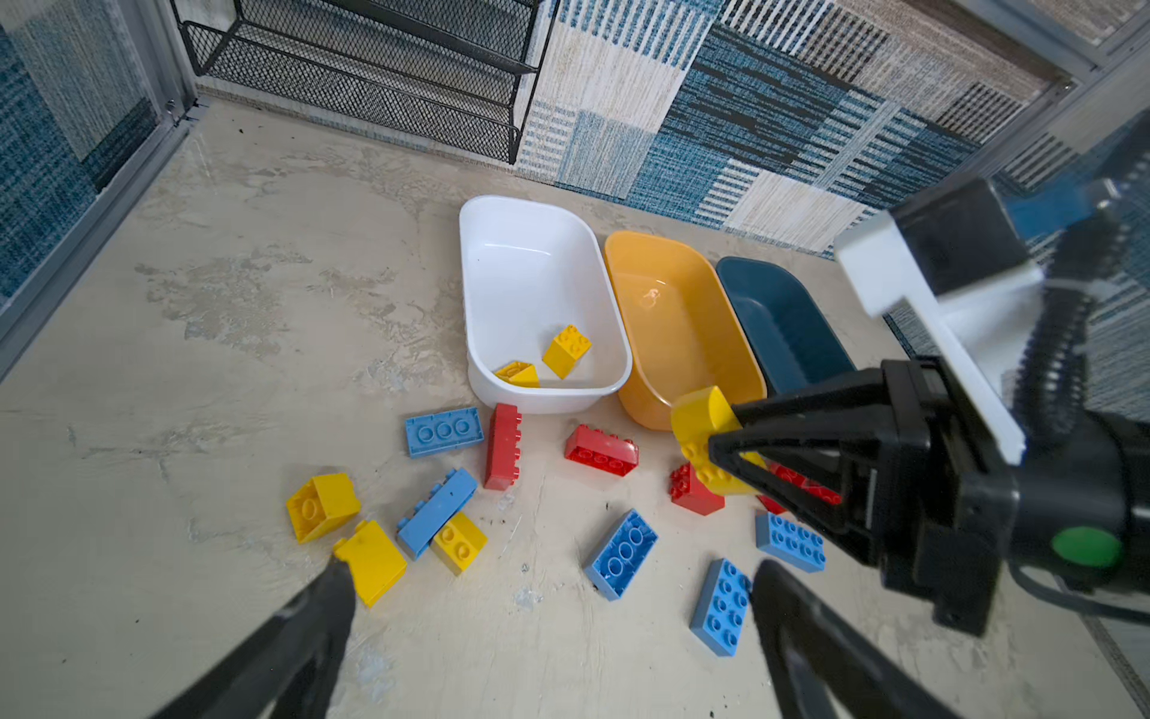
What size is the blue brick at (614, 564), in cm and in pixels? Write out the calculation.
Physical span ≈ 6.9 cm
Edges: (596, 587), (647, 524)
Span in the image = √((647 − 596)² + (587 − 524)²) = 81 px
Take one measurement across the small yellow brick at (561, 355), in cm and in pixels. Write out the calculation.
Physical span ≈ 4.6 cm
Edges: (550, 368), (582, 335)
Span in the image = √((582 − 550)² + (368 − 335)²) = 46 px
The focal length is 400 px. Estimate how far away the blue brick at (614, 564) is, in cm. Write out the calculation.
Distance = focal length × physical span ÷ span in the image = 400 × 6.9 ÷ 81 = 34.1 cm
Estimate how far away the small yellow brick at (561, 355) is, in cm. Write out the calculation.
Distance = focal length × physical span ÷ span in the image = 400 × 4.6 ÷ 46 = 40.0 cm
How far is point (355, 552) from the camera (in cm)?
26.8
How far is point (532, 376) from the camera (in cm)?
40.2
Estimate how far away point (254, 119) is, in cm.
49.3
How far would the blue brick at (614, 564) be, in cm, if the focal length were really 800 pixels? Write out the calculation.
Distance = focal length × physical span ÷ span in the image = 800 × 6.9 ÷ 81 = 68.1 cm
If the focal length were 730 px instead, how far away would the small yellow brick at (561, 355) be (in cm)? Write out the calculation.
Distance = focal length × physical span ÷ span in the image = 730 × 4.6 ÷ 46 = 73.0 cm
